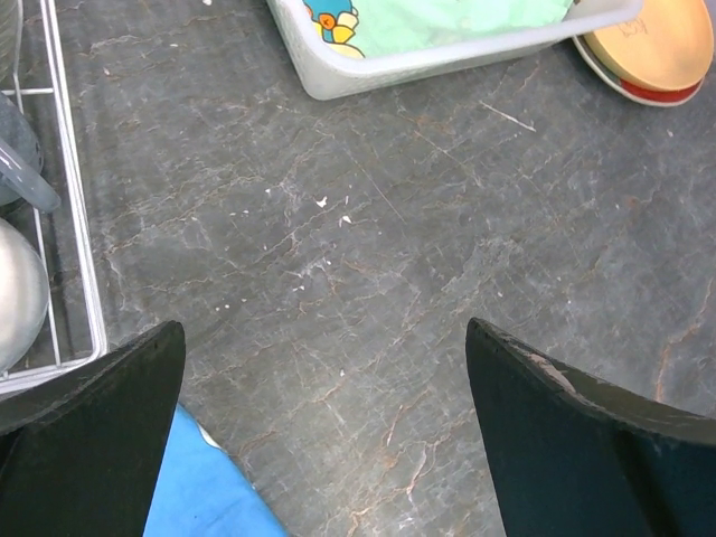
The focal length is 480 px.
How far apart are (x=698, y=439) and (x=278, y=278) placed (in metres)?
0.334

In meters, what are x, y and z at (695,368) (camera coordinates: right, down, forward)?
(0.348, 0.104, 0.517)

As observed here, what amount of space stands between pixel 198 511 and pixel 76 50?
13.87 inches

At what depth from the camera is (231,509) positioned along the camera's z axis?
1.041ft

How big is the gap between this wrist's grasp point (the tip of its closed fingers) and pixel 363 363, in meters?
0.247

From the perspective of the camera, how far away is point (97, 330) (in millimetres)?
284

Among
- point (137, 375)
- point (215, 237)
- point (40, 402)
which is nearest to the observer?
point (40, 402)

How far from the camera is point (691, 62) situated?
1.934ft

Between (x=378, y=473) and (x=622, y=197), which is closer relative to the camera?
(x=378, y=473)

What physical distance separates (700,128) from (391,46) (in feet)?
1.410

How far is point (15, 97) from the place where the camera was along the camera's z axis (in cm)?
33.5

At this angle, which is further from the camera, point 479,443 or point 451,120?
point 451,120

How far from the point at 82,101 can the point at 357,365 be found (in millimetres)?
294

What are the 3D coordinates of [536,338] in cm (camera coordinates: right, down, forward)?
(16.4, 6.5, 45.5)

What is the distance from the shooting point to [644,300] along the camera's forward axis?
0.515 meters

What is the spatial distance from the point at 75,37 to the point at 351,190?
0.819 feet

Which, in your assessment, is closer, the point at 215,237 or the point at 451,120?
the point at 215,237

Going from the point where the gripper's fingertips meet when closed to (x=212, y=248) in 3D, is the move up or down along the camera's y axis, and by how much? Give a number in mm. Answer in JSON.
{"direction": "up", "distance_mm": 34}

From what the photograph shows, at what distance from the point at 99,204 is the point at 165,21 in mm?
169

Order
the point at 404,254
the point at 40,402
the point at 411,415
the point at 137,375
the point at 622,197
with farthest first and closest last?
the point at 622,197, the point at 404,254, the point at 411,415, the point at 137,375, the point at 40,402

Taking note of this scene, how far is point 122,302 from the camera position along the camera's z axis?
1.097ft

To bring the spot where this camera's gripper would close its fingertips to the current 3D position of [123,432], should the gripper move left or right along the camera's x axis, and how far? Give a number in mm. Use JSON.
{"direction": "left", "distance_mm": 40}

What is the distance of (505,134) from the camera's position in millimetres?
498

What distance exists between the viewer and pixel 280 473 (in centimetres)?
34.7

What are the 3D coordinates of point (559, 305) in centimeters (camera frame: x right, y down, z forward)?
(19.2, 3.6, 47.3)

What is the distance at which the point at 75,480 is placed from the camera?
0.082 meters

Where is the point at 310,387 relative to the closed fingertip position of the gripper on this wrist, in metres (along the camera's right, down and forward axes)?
(-0.026, 0.072, 0.220)
